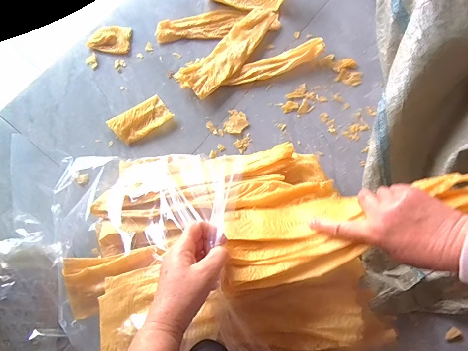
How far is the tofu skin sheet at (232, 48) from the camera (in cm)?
70.7
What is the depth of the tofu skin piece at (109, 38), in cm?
72.8
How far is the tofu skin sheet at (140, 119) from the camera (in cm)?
65.8
